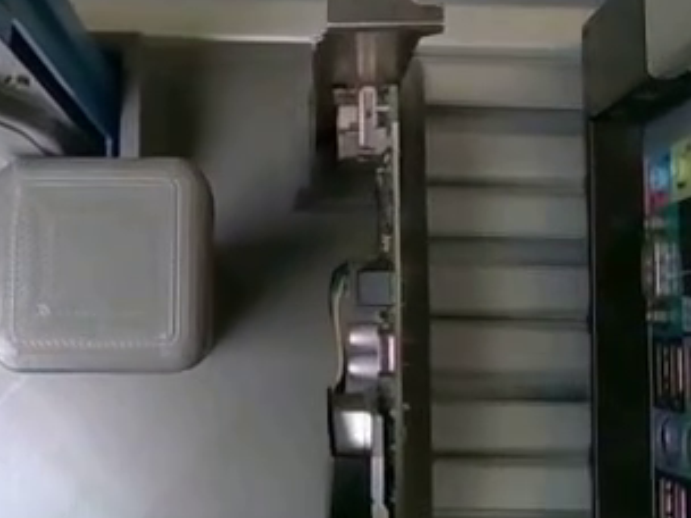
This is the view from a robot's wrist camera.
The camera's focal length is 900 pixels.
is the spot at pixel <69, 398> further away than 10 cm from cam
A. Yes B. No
A
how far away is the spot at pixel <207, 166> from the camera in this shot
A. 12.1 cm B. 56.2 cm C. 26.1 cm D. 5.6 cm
C
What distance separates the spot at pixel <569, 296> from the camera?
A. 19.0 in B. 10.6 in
B
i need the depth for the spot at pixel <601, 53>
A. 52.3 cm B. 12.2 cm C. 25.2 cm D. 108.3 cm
C
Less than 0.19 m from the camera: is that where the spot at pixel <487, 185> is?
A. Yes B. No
B
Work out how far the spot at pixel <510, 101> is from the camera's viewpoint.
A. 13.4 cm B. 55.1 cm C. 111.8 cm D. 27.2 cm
D
